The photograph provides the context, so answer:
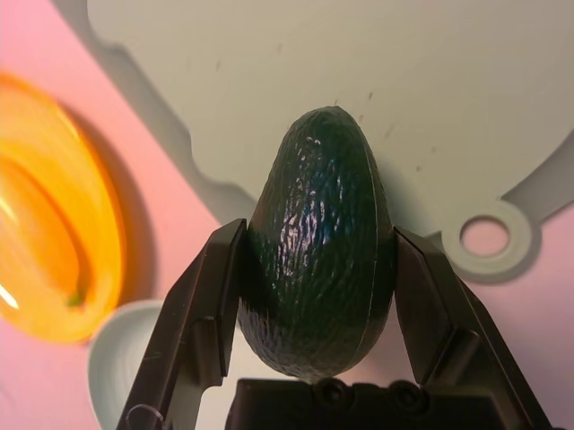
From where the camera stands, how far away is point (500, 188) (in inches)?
5.79

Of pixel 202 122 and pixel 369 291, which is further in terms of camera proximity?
pixel 202 122

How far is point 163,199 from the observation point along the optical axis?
22.5 cm

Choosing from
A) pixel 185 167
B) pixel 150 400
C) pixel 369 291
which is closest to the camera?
pixel 150 400

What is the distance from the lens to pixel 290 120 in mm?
177

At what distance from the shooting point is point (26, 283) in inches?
11.20

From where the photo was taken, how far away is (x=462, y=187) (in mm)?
152

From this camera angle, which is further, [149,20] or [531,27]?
[149,20]

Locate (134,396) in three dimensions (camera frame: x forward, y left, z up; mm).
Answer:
(67, 29, -34)

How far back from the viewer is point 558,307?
151 mm

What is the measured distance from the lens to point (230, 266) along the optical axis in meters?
0.098

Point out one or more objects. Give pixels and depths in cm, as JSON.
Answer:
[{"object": "dark green oval avocado", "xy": [314, 243], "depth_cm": 9.9}]

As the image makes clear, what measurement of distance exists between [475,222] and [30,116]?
0.911 feet

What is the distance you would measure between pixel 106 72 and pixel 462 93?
0.201 m

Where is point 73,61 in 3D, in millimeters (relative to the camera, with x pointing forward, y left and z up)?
(226, 137, 99)

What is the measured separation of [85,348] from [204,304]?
263 mm

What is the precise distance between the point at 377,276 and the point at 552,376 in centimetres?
12.1

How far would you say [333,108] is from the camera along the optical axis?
0.386ft
